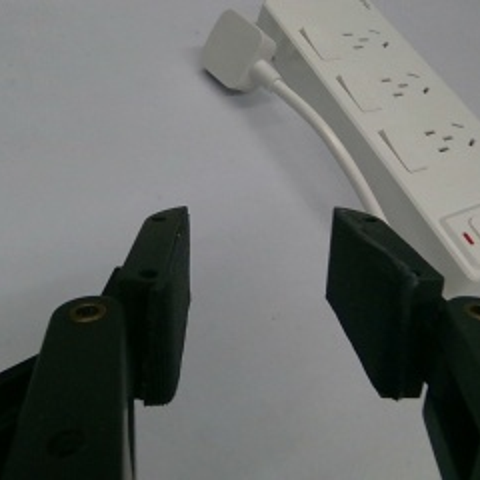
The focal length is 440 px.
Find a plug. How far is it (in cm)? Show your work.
Location: (241, 49)
Opposite edges: (224, 85), (260, 30)
Apparent size = sqrt((260 - 224)**2 + (85 - 30)**2) = 66 px
Real size ~ 3.6 cm
Depth = focal length * real size / apparent size = 440 * 3.6 / 66 = 24.0 cm
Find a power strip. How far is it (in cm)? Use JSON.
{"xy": [473, 213], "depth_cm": 21.5}
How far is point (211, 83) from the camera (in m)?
0.27
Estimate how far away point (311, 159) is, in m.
0.25
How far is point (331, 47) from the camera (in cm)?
26.8
